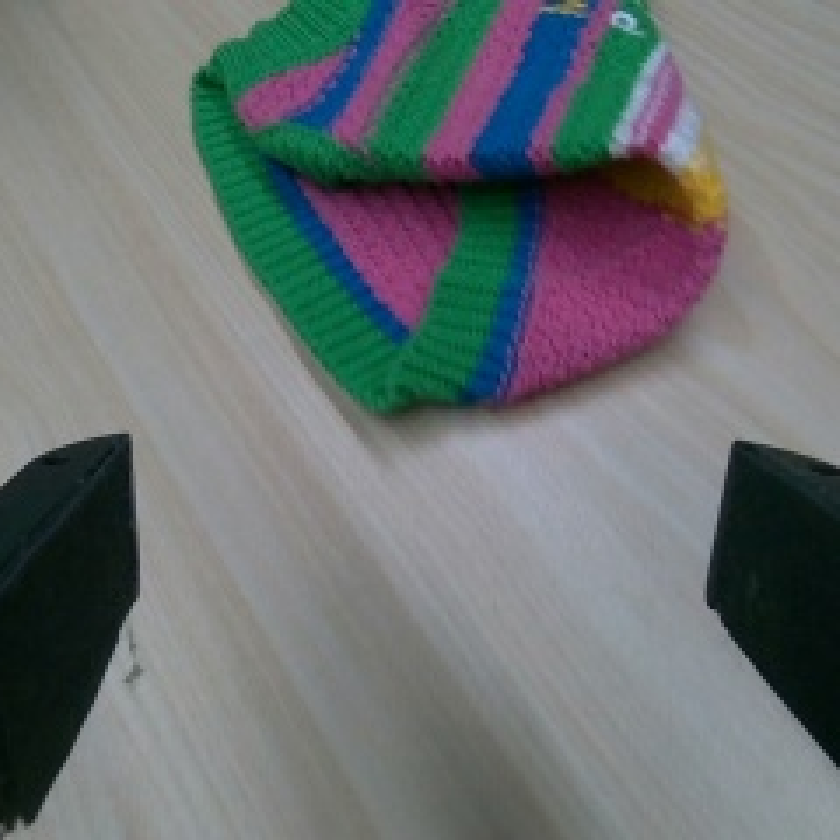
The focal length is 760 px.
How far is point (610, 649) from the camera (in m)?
0.149
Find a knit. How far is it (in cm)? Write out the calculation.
Pixel: (456, 152)
Edges: (245, 261), (684, 97)
Size in pixels = √((684 - 245)² + (261 - 97)²) = 469 px
True size ≈ 11.9 cm
Depth = focal length · true size / size in pixels = 760 · 11.9 / 469 = 19.3 cm
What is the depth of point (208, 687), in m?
0.154
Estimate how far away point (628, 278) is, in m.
0.183
